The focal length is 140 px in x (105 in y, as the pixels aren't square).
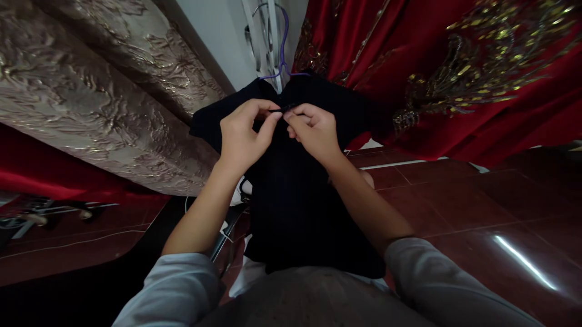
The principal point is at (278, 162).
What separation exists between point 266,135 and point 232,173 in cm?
8.9

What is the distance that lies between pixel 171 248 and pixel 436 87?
1.800 feet

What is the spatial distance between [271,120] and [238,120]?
5.0 cm

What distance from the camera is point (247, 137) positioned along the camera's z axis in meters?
0.19

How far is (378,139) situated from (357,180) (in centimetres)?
22.4

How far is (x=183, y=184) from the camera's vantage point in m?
0.48

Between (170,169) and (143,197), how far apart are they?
0.37m

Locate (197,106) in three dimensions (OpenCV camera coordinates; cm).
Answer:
(-22.7, -20.7, 40.1)

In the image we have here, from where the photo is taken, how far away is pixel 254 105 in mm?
181

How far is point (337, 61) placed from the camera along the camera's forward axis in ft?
1.28

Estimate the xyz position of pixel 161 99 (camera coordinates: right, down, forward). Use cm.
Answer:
(-30.8, -21.8, 38.0)

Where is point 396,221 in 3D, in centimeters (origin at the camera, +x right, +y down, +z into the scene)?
(19.9, 13.2, 24.4)

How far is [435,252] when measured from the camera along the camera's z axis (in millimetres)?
208

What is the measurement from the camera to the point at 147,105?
1.010 feet

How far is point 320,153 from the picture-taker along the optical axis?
221mm

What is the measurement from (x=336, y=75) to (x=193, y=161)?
0.54 meters

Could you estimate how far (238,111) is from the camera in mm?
180

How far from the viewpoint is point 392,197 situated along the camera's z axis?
3.956 ft
